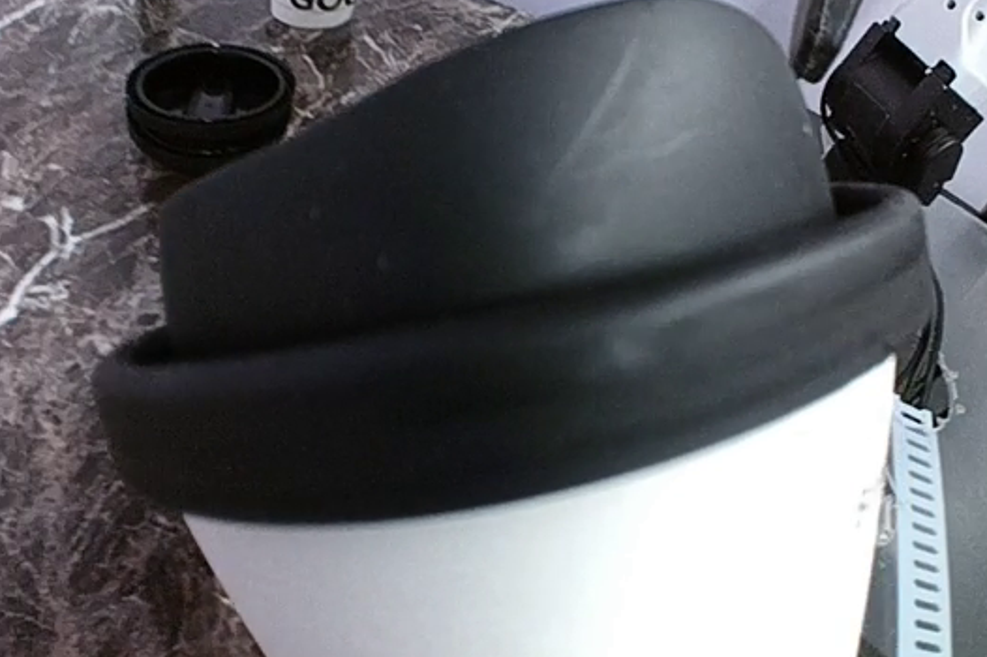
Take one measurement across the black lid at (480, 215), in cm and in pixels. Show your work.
True span ≈ 2.6 cm
Edge pixels: (433, 66), (566, 487)
Apparent span = √((566 − 433)² + (487 − 66)²) = 442 px
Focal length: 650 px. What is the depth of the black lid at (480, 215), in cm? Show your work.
Distance from the camera = focal length × true span ÷ apparent span = 650 × 2.6 ÷ 442 = 3.8 cm
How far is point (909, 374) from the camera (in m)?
0.373
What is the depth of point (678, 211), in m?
0.039
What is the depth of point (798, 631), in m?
0.048
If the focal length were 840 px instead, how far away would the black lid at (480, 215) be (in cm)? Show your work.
Distance from the camera = focal length × true span ÷ apparent span = 840 × 2.6 ÷ 442 = 4.9 cm
